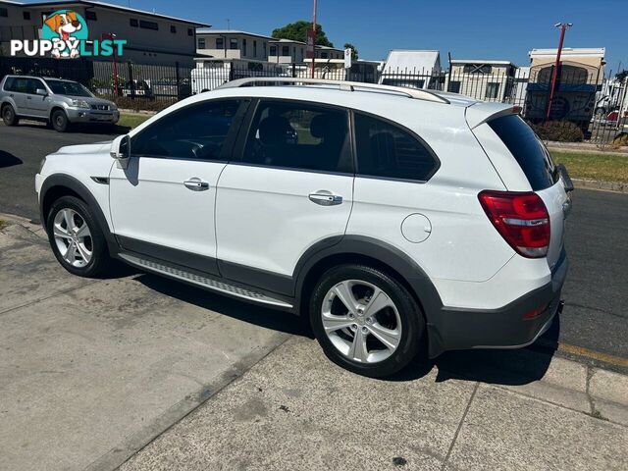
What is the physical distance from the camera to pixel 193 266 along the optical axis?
377 centimetres

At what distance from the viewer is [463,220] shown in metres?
2.72

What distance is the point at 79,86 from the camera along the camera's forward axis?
17.0 metres

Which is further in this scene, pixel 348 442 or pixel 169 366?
pixel 169 366

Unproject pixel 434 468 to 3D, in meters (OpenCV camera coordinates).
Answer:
(0.58, 1.13, 2.47)

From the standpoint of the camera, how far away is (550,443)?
105 inches

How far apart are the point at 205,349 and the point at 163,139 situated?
161 cm

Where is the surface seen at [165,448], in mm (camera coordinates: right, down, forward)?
(-742, 1065, 2551)

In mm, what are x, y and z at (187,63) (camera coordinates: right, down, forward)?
(-12660, -17291, 51312)

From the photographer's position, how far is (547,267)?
110 inches

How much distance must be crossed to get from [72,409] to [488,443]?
2.24 metres

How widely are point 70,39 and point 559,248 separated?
139ft

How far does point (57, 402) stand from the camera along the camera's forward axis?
2.86 metres

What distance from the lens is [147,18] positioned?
4884 cm

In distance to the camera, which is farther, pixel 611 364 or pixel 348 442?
pixel 611 364

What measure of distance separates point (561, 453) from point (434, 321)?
2.95 ft

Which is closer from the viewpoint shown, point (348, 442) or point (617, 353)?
point (348, 442)

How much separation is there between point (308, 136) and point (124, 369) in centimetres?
188

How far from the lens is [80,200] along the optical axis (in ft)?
14.4

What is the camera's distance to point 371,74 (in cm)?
3045

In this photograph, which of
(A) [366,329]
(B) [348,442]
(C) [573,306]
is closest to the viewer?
(B) [348,442]

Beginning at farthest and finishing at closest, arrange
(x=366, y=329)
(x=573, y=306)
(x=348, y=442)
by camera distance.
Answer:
(x=573, y=306) → (x=366, y=329) → (x=348, y=442)

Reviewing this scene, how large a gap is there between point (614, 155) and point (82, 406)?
14.6 m
